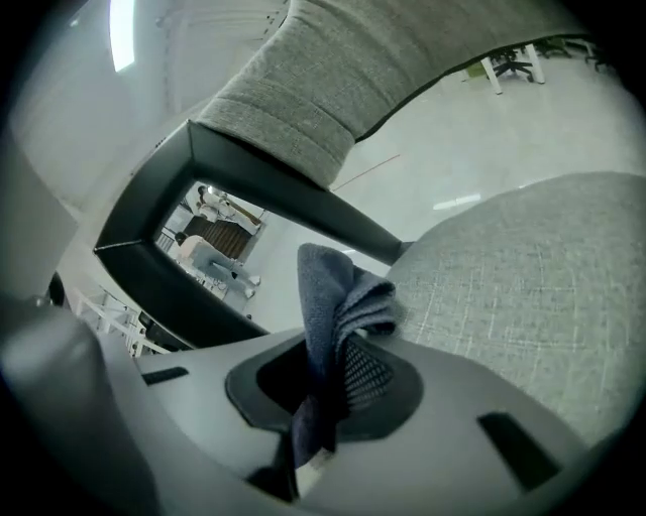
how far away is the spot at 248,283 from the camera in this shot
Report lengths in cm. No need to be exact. 182
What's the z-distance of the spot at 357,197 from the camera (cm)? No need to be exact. 126
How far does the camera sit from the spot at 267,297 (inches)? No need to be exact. 59
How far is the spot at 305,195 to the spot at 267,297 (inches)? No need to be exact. 64
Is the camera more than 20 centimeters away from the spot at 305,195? nope
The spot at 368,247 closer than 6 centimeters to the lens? nope
